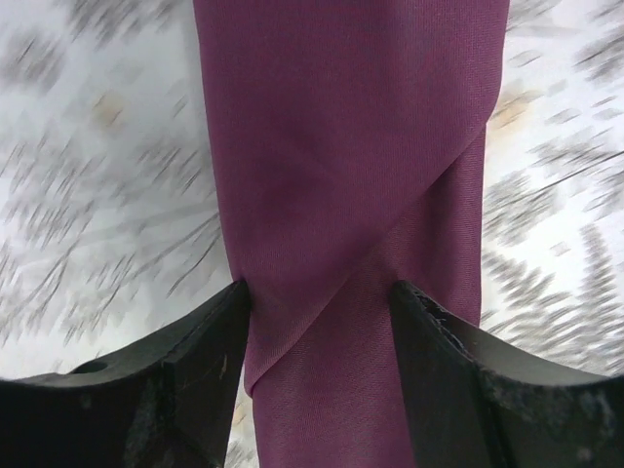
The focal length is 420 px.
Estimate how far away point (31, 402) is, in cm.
4.3
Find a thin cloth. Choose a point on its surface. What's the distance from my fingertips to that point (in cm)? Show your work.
Where the fingertips would meet: at (319, 290), depth ≈ 14.9 cm
Thin cloth: at (350, 85), depth ≈ 13.2 cm
Forward = object depth - fingertip depth = 13.2 - 14.9 = -1.7 cm
Right of the fingertips ≈ 1.0 cm
Down from the fingertips ≈ -6.6 cm
Total distance = √(forward² + right² + down²) = √((-1.7)² + 1.0² + (-6.6)²) = 6.9 cm
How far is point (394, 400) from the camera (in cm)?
16.1
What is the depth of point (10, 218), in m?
0.150
